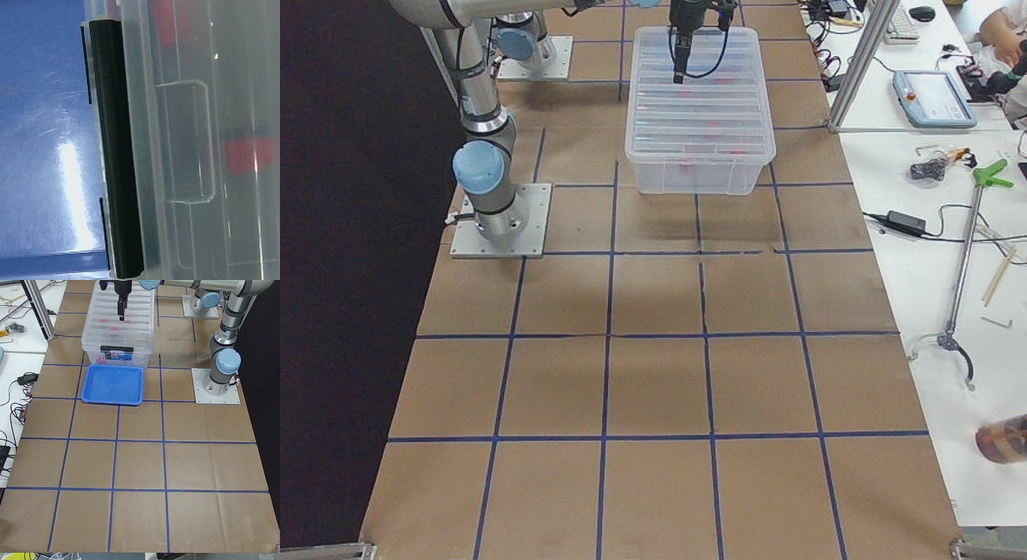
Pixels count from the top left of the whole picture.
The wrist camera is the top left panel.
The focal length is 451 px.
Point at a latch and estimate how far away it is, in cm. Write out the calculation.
Location: (117, 153)
Edges: (100, 18), (126, 278)
Apparent size = √((126 − 100)² + (278 − 18)²) = 261 px
Physical size ≈ 17.7 cm
Distance = focal length × physical size ÷ apparent size = 451 × 17.7 ÷ 261 = 30.6 cm
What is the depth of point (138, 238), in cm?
31.6
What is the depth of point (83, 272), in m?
0.471
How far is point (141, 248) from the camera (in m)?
0.318
